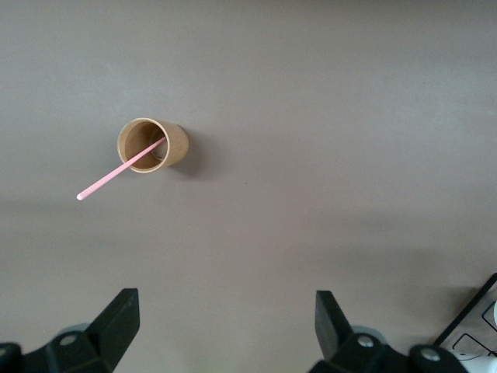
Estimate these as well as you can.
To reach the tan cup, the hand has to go left.
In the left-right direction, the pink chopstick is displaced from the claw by 7 inches to the left.
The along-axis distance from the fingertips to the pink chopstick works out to 10 inches.
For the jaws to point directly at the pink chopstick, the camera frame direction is up.
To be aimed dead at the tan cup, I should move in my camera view up.
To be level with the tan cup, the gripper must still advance 14 inches.
